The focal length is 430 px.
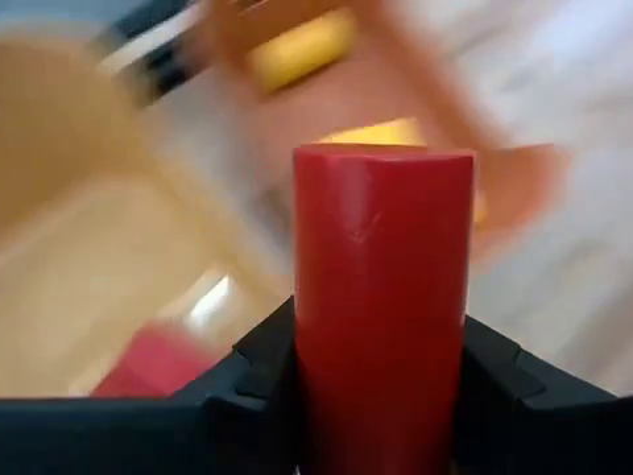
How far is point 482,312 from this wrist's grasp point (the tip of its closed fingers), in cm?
22.5

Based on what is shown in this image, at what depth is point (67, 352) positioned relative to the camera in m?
0.255

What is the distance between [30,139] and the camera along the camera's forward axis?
0.702 feet

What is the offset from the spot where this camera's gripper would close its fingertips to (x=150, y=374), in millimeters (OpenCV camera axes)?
(-102, 54, 122)

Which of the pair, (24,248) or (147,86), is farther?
(147,86)

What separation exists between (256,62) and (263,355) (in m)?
0.271

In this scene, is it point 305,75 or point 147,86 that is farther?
point 305,75

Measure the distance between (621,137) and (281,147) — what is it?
293 millimetres

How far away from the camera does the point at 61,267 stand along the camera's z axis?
26.5cm

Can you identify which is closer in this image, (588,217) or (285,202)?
(285,202)

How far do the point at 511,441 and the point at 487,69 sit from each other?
1.171ft

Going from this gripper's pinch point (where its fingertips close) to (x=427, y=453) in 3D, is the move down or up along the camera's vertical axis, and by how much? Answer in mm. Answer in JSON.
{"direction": "down", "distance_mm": 17}

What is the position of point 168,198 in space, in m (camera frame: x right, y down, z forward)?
(-0.098, -0.026, 0.285)

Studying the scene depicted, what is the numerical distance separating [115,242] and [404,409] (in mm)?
249

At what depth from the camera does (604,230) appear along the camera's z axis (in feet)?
1.101

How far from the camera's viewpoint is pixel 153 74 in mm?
292

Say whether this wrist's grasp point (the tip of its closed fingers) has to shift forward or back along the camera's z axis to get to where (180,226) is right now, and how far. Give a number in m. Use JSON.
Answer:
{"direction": "forward", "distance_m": 0.173}

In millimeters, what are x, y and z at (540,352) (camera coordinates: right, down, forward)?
(162, 84, 304)

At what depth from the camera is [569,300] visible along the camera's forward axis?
317 millimetres

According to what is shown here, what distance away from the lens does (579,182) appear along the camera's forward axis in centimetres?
34.2

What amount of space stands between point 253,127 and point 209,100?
0.036 meters

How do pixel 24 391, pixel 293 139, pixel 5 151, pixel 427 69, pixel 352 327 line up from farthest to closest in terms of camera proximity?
pixel 293 139 → pixel 427 69 → pixel 24 391 → pixel 5 151 → pixel 352 327

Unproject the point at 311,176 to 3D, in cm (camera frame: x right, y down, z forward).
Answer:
(-0.1, -1.0, 6.7)

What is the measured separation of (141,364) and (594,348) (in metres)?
0.312

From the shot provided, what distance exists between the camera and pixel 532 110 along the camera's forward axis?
35.1cm

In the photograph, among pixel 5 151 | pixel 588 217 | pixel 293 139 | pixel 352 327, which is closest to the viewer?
pixel 352 327

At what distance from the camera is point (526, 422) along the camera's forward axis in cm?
5.6
